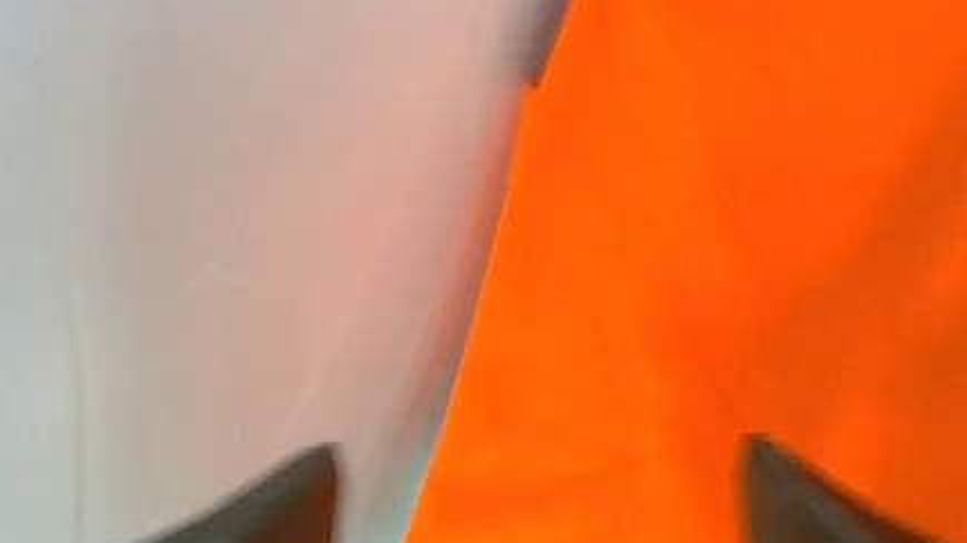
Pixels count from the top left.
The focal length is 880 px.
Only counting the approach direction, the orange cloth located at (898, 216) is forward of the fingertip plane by 0.055 meters.
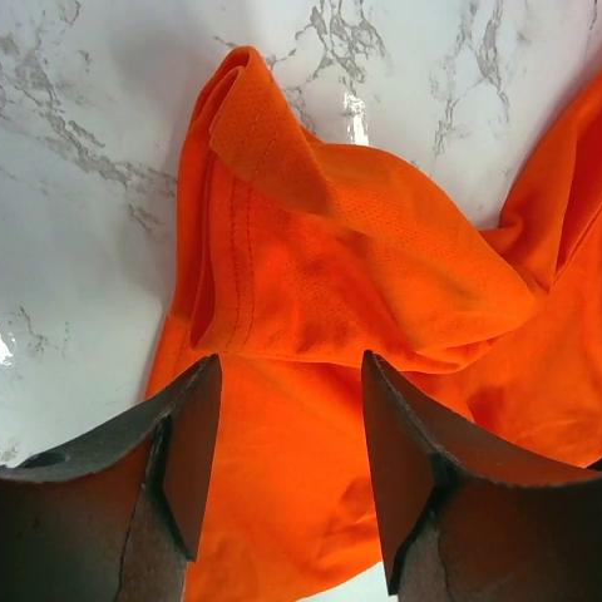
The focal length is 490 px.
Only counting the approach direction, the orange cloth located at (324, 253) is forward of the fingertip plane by 0.055 meters.
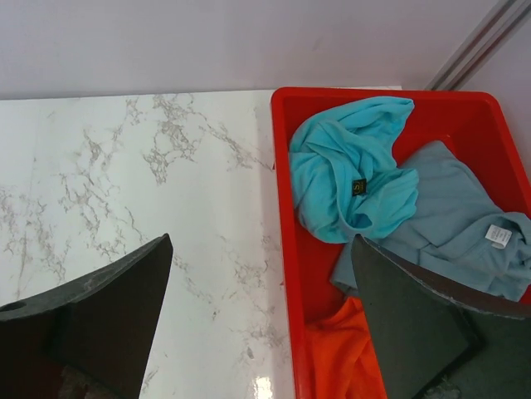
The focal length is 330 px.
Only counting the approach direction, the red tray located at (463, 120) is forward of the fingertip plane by 0.280 meters.
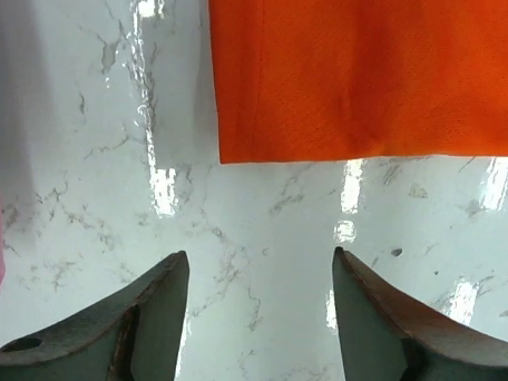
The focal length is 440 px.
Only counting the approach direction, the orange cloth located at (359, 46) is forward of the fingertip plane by 0.067 meters.
